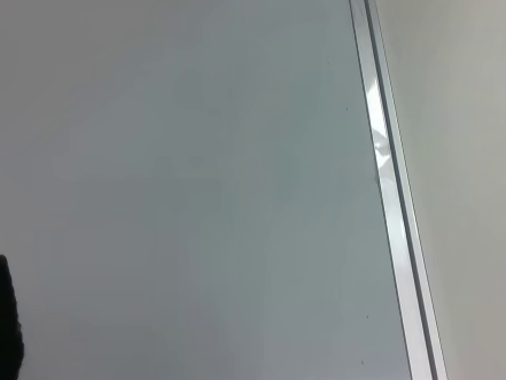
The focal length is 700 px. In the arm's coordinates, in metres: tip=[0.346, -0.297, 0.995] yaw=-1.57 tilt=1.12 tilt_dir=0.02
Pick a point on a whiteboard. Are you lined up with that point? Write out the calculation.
Whiteboard: pixel (153, 149)
Spot straight below the gripper: below the picture
Offset right in the picture: about -0.087 m
Offset up in the picture: about 0.220 m
Picture right, in the arm's axes = (cos(yaw), sin(yaw)) = (cos(-1.57), sin(-1.57)) = (0.001, -1.000)
Picture up, in the arm's axes = (-sin(yaw), cos(yaw)) = (1.000, 0.001)
Move = offset right * picture right + offset up * picture up = -0.087 * (0.001, -1.000) + 0.220 * (1.000, 0.001) = (0.220, 0.087) m
Goal = tip + move = (0.346, -0.297) + (0.220, 0.087) = (0.566, -0.210) m
Distance to move = sqrt(0.220^2 + 0.087^2) = 0.237 m
Lined up (within 0.02 m)? 0.237 >= 0.02, so no
